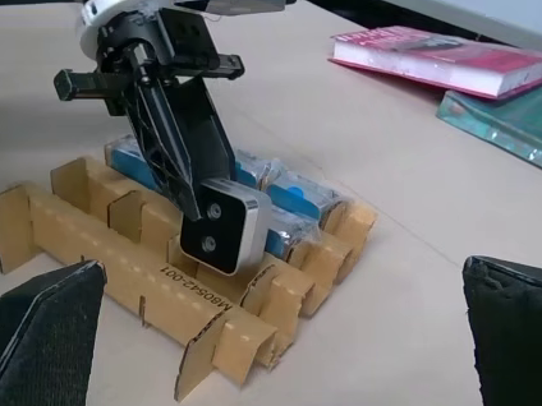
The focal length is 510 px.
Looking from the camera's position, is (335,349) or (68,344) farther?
(335,349)

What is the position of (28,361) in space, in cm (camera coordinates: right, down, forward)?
(-3.2, 2.1, 6.4)

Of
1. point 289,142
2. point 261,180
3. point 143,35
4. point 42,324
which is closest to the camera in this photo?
point 42,324

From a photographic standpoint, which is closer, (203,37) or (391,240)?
(203,37)

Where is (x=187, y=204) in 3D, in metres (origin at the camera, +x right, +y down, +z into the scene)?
(-0.041, 0.001, 0.246)

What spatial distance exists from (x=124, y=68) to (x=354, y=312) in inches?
7.75

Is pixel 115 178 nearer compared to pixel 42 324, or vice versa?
pixel 42 324

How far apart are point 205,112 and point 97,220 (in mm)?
88

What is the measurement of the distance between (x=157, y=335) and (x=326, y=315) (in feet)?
0.34

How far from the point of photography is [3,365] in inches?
2.33

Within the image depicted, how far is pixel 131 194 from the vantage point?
11.45 inches

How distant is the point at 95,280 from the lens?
93mm

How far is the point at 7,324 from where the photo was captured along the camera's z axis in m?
0.07

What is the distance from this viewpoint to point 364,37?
68.0 cm

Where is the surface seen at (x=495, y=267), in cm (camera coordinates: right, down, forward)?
(4.0, 1.2, 9.2)

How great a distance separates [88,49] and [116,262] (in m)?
0.11

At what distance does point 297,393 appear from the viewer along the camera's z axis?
0.26m

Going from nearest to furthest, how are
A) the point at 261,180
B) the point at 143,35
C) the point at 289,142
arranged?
the point at 143,35 → the point at 261,180 → the point at 289,142

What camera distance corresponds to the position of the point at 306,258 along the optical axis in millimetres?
291

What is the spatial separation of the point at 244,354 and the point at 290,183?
129 mm

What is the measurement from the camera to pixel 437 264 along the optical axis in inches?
14.70

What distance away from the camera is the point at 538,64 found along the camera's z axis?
1.951 feet

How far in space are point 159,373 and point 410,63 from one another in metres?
0.48
